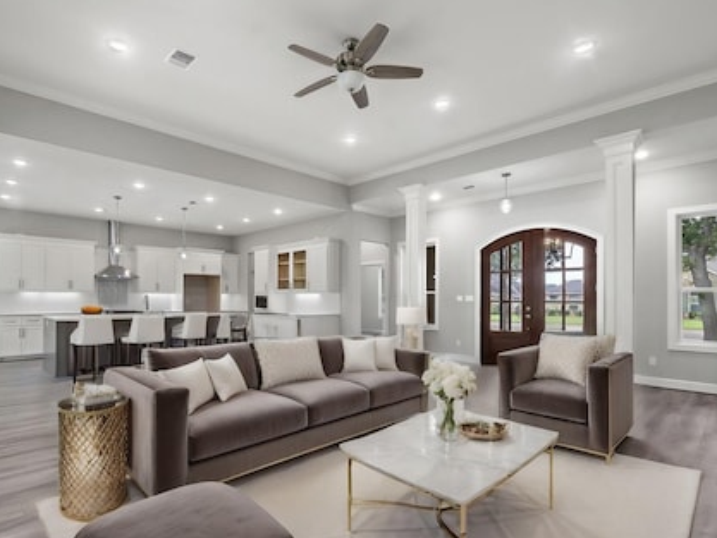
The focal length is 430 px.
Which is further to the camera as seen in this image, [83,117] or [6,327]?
[6,327]

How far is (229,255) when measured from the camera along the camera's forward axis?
414 inches

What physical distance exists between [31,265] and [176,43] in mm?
6653

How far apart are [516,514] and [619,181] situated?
351 centimetres

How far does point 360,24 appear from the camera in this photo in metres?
3.14

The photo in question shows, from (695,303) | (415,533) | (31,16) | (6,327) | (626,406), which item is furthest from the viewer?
(6,327)

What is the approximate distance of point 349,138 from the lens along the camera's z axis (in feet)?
17.3

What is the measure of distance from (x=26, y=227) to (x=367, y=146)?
6.81m

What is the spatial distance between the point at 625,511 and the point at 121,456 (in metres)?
2.90

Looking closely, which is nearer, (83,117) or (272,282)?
(83,117)

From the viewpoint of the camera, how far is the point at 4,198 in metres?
6.76

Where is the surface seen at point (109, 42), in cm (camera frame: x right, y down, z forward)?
(-191, -172, 317)

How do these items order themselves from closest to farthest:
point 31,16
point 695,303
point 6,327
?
point 31,16, point 695,303, point 6,327

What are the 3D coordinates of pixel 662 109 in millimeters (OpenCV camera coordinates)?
(2781, -1463, 4295)

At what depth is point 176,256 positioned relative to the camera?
953 cm

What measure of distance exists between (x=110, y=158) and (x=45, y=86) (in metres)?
0.81

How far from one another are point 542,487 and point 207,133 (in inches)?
187

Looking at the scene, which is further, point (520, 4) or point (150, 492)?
point (520, 4)

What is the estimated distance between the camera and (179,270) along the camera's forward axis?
9.57 m

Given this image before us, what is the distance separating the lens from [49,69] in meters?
3.52

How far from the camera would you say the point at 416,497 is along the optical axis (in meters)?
2.51

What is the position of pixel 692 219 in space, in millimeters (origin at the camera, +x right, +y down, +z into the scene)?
(4087, -594, 5712)

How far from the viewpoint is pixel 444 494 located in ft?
6.00
